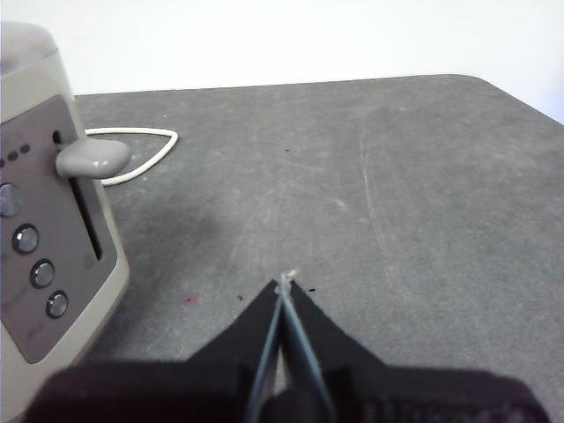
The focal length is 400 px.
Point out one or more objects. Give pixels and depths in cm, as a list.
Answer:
- grey button (92, 158): 19.5 cm

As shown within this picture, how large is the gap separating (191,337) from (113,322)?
0.193 feet

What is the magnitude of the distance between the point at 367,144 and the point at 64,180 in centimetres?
37.5

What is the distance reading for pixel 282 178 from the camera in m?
0.436

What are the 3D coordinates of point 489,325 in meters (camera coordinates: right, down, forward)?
(0.133, 0.077, 0.264)

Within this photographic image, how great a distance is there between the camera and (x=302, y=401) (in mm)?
85

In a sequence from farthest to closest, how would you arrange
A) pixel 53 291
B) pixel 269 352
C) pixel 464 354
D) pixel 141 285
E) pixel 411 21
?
pixel 411 21
pixel 141 285
pixel 464 354
pixel 53 291
pixel 269 352

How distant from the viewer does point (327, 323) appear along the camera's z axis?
98 millimetres

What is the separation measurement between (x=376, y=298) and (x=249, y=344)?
21.6 cm

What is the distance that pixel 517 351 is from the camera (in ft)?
0.812

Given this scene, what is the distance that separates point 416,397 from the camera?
5.4 centimetres

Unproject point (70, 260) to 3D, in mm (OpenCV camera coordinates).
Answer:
(-116, 27, 211)

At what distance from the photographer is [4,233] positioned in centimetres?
17.1

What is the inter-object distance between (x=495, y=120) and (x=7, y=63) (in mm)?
562

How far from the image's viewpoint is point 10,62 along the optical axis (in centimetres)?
16.9

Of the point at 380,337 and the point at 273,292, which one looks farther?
the point at 380,337

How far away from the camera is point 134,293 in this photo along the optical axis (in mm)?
297

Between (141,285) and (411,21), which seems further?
(411,21)
